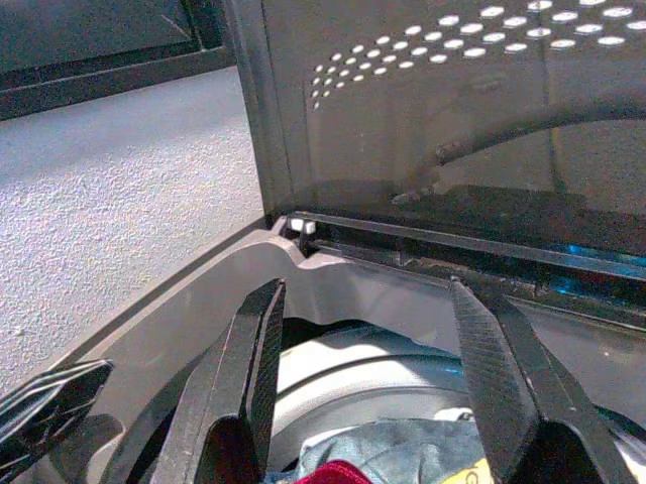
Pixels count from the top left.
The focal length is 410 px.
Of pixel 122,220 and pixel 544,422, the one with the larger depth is pixel 122,220.
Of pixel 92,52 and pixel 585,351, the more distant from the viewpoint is pixel 92,52.
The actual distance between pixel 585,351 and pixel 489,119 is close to 6 in.
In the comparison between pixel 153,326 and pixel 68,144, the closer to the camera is pixel 153,326.
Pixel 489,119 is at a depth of 10 in.
